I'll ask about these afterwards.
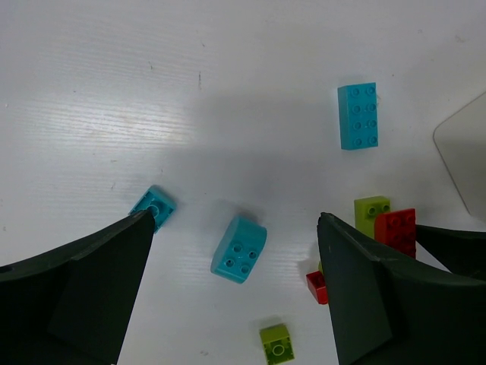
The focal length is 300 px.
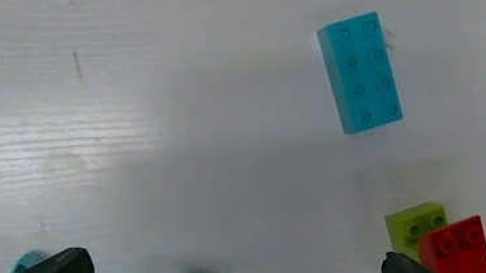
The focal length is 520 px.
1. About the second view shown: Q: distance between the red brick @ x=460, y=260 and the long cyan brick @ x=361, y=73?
They're about 11.7 cm apart.
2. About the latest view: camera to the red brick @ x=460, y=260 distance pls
About 27.7 cm from the camera.
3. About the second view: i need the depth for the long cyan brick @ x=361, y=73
Roughly 29.3 cm.
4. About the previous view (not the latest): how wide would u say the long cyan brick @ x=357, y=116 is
About 3.6 cm, judging by the image.
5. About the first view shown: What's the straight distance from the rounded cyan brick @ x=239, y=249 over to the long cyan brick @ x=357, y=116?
Roughly 17.3 cm.
